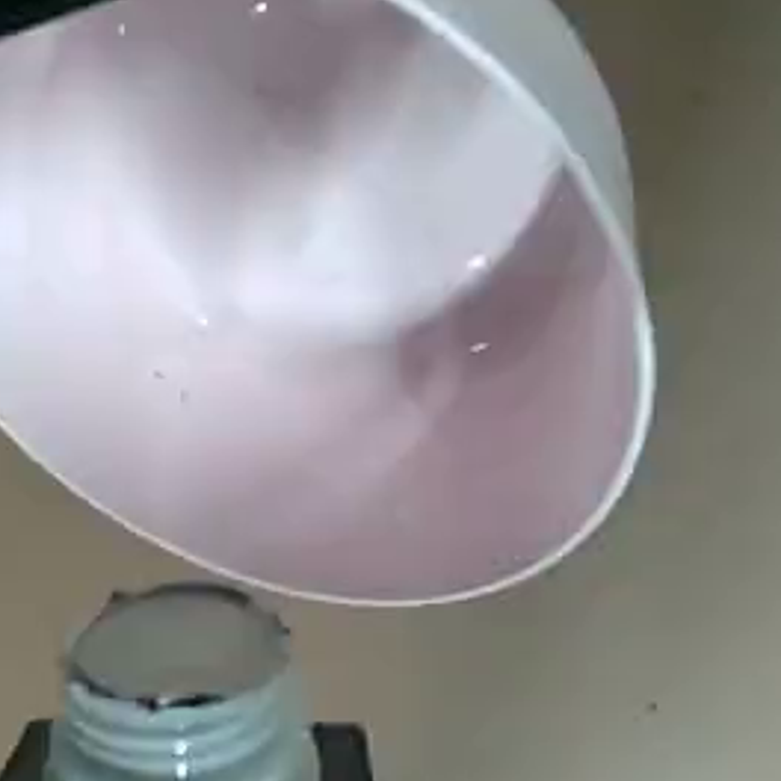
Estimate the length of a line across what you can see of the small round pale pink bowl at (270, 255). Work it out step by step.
Real size ≈ 11.8 cm
Opposite edges: (86, 499), (554, 9)
Size in the image = √((554 − 86)² + (499 − 9)²) = 678 px
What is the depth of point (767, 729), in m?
0.428
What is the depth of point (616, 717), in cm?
43.8
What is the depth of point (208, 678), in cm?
12.5
